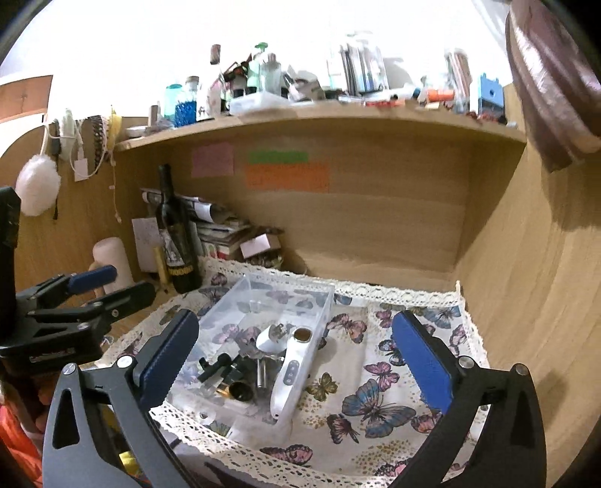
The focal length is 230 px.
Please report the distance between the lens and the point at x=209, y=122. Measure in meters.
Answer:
~0.295 m
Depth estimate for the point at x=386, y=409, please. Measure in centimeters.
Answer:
~22.7 cm
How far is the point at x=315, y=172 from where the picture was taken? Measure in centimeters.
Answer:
~49.2 cm
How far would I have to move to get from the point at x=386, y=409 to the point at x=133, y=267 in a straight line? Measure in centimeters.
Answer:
~62.4 cm
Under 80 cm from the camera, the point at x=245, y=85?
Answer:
yes
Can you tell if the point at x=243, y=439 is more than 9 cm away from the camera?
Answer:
yes
